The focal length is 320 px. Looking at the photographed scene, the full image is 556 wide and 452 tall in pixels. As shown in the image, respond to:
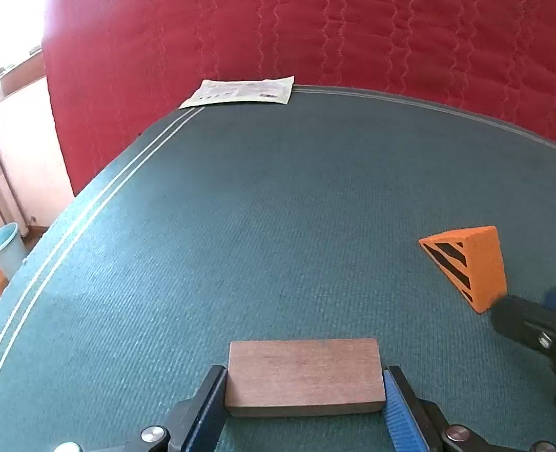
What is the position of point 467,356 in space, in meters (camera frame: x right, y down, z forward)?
(0.088, 0.057, 0.118)

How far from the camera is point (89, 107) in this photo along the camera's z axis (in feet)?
1.855

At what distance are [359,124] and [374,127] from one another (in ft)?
0.055

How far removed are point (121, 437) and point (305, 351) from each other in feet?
0.285

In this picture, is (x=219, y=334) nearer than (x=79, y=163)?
Yes

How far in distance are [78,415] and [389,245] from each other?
0.618 feet

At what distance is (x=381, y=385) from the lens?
9.9 cm

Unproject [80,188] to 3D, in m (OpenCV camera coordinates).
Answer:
(-0.508, -0.121, 0.700)

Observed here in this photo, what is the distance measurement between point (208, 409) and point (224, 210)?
143 mm

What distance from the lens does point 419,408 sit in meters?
0.075

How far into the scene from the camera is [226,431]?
10.1cm

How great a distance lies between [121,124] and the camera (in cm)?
57.1

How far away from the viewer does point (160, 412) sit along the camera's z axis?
0.107m

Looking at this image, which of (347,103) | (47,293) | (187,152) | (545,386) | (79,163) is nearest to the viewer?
(545,386)

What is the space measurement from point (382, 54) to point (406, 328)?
1.423 feet

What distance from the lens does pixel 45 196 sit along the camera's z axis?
4.228 feet

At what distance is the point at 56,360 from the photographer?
125 mm

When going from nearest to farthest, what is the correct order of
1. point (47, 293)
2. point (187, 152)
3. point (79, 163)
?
1. point (47, 293)
2. point (187, 152)
3. point (79, 163)

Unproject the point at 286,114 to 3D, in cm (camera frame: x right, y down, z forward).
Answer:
(0.7, -13.0, 35.0)

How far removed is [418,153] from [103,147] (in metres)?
0.626

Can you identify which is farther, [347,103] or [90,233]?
[347,103]

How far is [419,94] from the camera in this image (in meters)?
0.434

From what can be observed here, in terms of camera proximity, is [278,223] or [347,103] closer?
[278,223]
